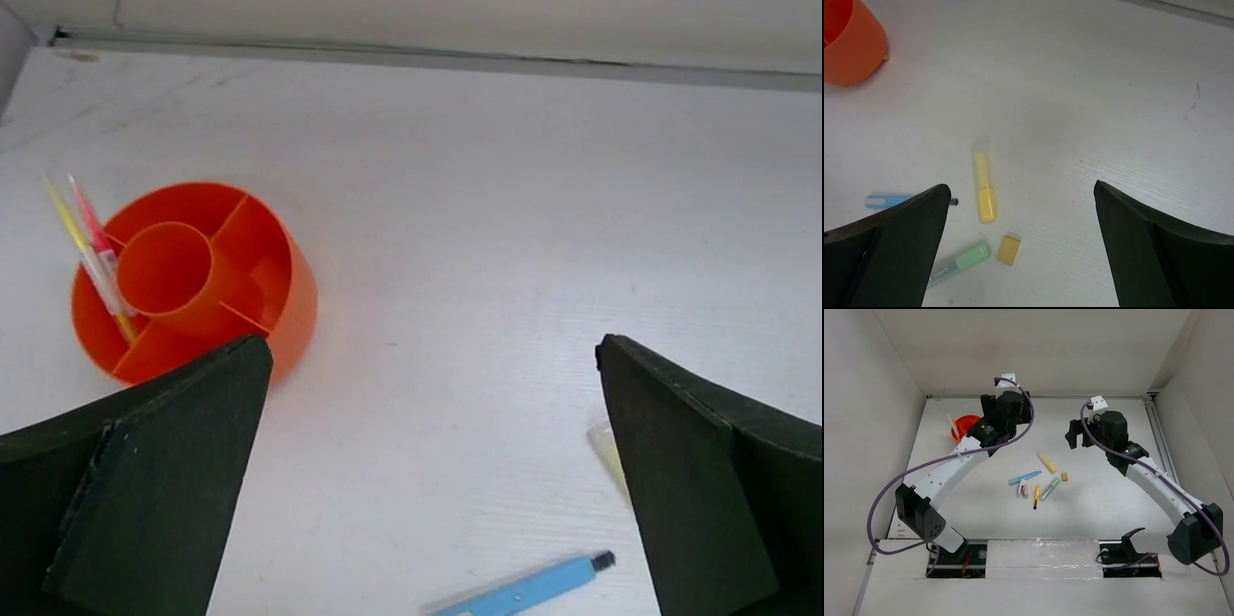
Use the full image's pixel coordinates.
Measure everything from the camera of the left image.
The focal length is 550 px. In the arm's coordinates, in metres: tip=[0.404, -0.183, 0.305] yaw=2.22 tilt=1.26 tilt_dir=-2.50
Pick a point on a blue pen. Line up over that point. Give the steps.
Blue pen: at (529, 588)
Spot straight below the gripper: (445, 445)
Gap right in the picture ≈ 0.058 m
Gap up in the picture ≈ -0.098 m
Picture right, in the arm's axes = (cos(yaw), sin(yaw)) = (cos(2.22), sin(2.22)) = (-0.605, 0.797)
Picture up, in the arm's axes = (-sin(yaw), cos(yaw)) = (-0.797, -0.605)
Move = gap right · picture right + gap up · picture up = 0.058 · (-0.605, 0.797) + (-0.098) · (-0.797, -0.605) = (0.043, 0.106) m
New position = tip + move = (0.404, -0.183) + (0.043, 0.106) = (0.447, -0.077) m
Length of the move = √(0.043² + 0.106²) = 0.114 m
Already lined up (within 0.02 m)? 0.114 ≥ 0.02, so no
